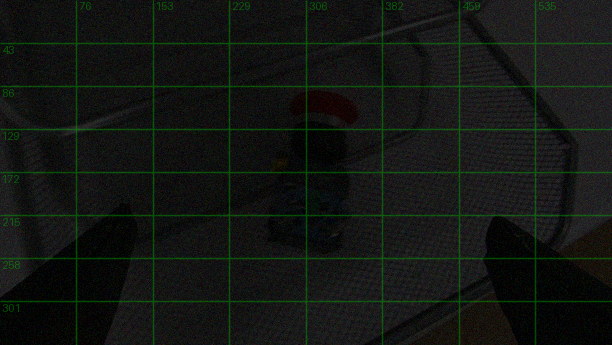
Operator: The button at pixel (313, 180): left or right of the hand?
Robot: Right
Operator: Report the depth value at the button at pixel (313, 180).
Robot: About 8.3 inches
